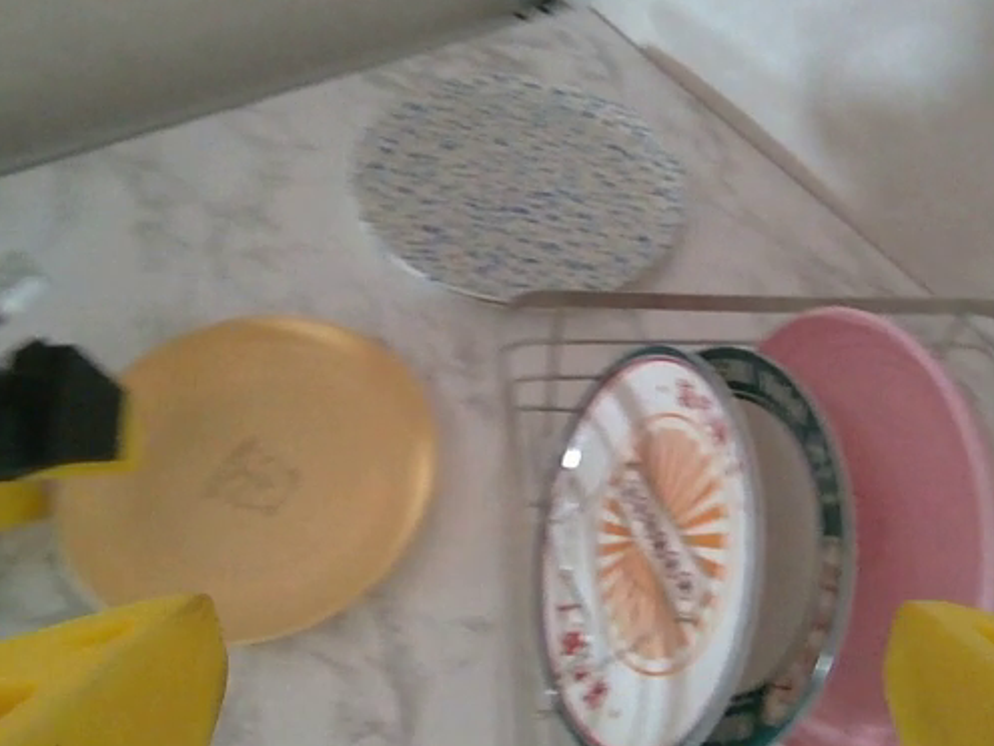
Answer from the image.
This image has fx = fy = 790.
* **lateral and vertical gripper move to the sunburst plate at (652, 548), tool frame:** Right: 0.042 m, down: 0.162 m
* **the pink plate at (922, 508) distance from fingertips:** 0.251 m
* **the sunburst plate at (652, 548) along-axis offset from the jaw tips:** 0.210 m
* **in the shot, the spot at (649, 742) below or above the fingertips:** Below
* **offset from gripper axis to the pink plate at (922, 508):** Right: 0.139 m, down: 0.113 m
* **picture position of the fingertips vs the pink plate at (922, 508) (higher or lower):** Lower
